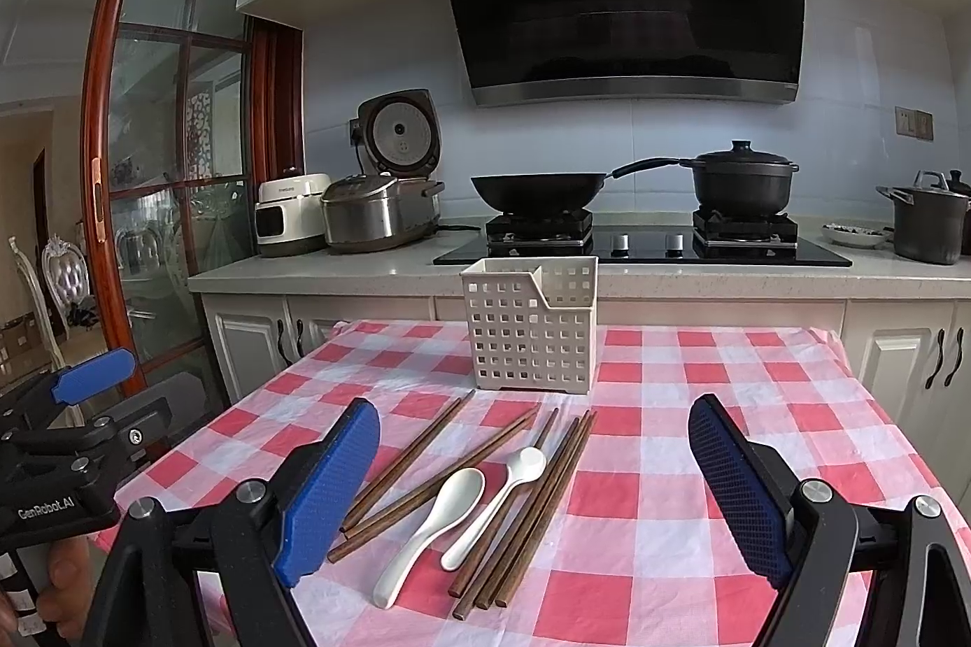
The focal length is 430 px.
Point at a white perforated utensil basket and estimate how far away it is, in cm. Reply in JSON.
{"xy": [529, 310], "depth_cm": 47.4}
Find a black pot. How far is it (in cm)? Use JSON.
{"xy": [743, 184], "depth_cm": 77.3}
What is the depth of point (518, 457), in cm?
34.7
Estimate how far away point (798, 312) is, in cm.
61.9
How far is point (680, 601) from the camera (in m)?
0.211
